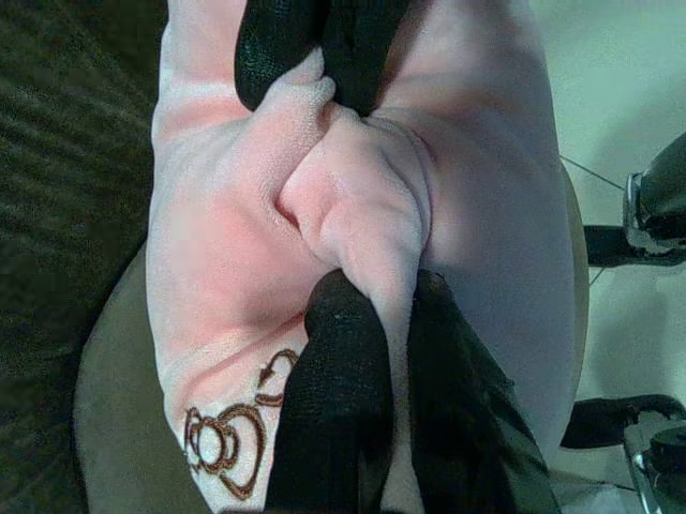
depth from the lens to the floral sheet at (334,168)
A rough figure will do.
Not in view
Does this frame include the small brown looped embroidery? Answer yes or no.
Yes
